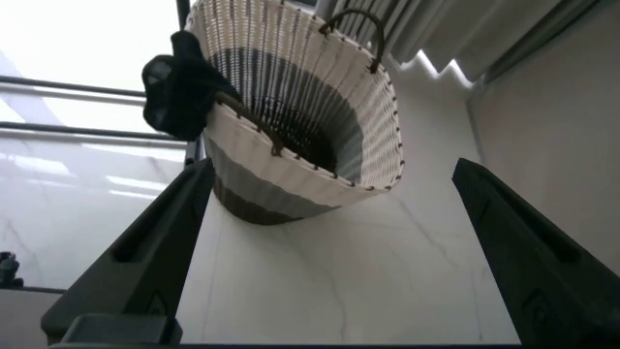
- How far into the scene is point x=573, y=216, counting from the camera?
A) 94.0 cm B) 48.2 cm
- A
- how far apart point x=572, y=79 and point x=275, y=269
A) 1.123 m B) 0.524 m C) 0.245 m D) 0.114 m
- A
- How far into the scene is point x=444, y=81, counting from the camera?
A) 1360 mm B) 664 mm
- A
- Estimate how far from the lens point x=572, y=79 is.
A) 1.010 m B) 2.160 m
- A
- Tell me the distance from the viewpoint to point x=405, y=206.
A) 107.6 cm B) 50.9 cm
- A
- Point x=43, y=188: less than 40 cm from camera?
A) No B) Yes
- A
